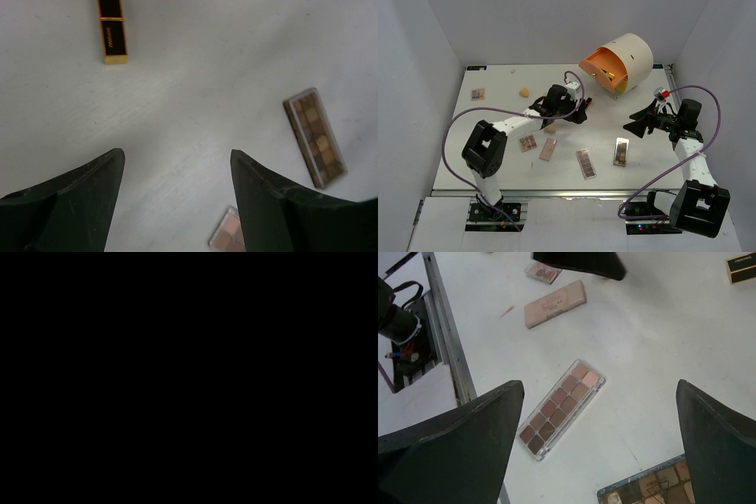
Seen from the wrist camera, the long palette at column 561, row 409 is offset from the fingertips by 2.3 in to the left.
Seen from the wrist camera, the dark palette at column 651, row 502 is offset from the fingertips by 1.8 in to the right.
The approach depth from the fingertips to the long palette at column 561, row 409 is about 4.4 in.
